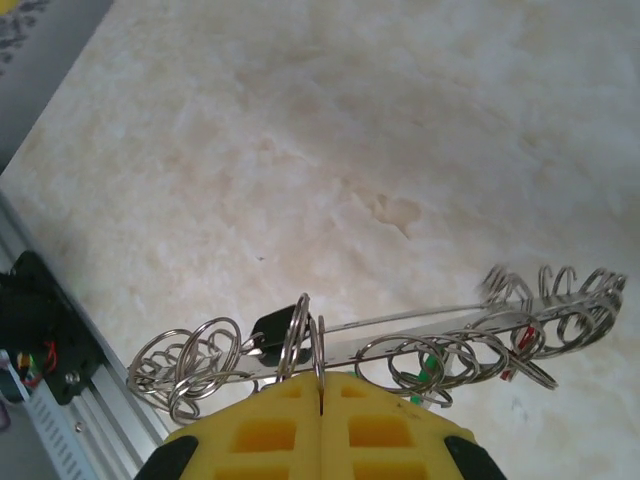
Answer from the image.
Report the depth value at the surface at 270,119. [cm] It's about 38.5 cm away.
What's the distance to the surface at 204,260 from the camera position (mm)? About 380 mm.
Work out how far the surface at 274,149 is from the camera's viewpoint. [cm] The depth is 37.5 cm.
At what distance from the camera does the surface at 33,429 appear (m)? 0.426 m.
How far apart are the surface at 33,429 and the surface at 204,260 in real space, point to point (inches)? Estimated: 11.0 in.
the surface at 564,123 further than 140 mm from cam yes
